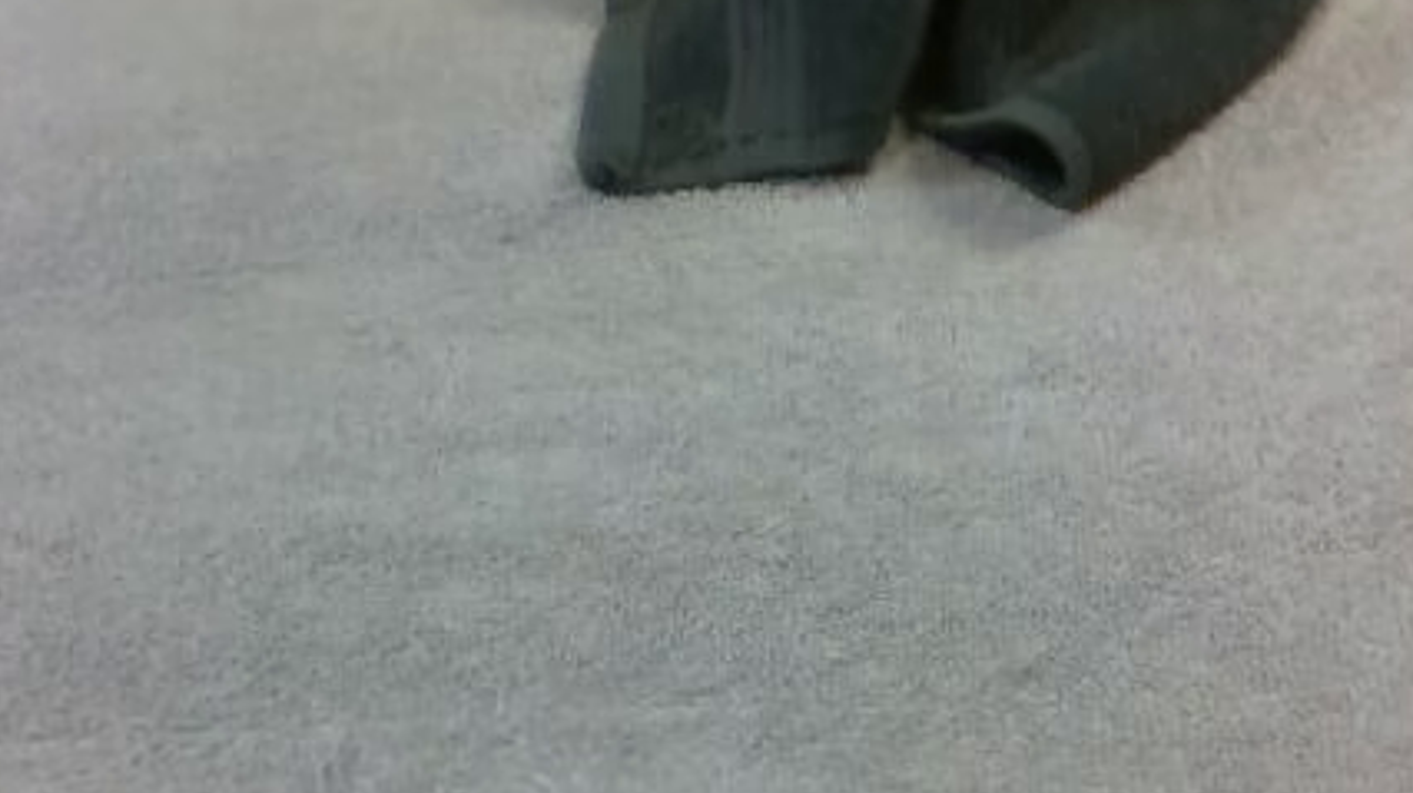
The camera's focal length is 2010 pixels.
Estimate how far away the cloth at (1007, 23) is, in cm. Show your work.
True size ≈ 19.2 cm
Endpoints: (605, 23), (1298, 23)
Size in pixels = 1298 - 605 = 693 px
Depth = focal length · true size / size in pixels = 2010 · 19.2 / 693 = 55.7 cm
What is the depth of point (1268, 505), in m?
0.434
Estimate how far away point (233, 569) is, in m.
0.462
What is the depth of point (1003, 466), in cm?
45.3
